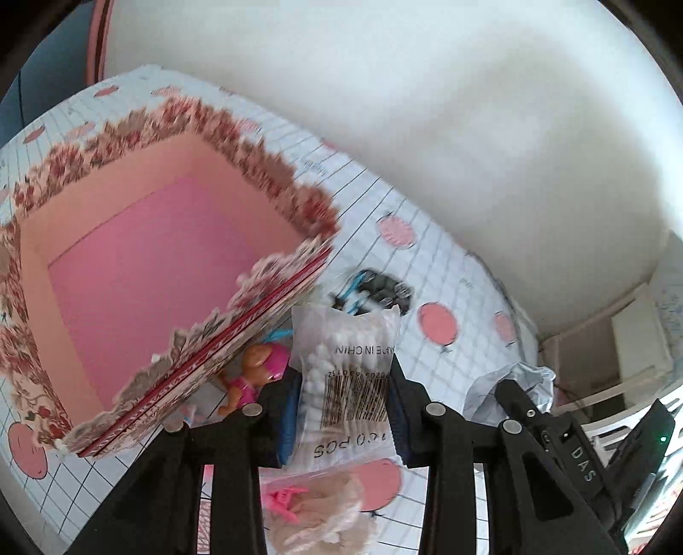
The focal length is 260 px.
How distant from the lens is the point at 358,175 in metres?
0.405

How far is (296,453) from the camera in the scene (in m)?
0.087

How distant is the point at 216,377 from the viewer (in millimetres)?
194

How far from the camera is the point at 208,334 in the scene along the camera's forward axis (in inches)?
4.77

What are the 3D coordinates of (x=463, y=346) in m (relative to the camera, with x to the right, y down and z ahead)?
(0.171, 0.074, 0.330)

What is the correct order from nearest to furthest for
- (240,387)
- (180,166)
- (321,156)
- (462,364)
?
(240,387) < (180,166) < (462,364) < (321,156)

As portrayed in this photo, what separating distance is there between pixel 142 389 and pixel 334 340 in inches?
3.92

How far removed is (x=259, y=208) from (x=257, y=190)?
1.8 cm

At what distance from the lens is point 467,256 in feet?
1.414

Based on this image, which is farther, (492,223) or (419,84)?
(492,223)

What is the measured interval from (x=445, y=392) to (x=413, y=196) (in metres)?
0.347

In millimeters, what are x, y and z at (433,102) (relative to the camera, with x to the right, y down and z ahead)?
(146, -298, 312)

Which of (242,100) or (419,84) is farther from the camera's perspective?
(242,100)

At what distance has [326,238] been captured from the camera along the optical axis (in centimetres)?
16.7

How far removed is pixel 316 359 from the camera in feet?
0.336

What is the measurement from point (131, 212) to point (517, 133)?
55.1 centimetres

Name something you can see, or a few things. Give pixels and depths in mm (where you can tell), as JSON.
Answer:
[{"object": "table", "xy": [461, 299], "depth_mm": 369}, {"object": "dark toy car", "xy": [384, 288], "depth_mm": 284}, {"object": "clear packet", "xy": [348, 376]}, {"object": "pink hair clip", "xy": [284, 500], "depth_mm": 146}, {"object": "beige lace cloth", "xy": [324, 517]}, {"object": "pink flowered box", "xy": [128, 265], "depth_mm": 196}]

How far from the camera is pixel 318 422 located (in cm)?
9.3
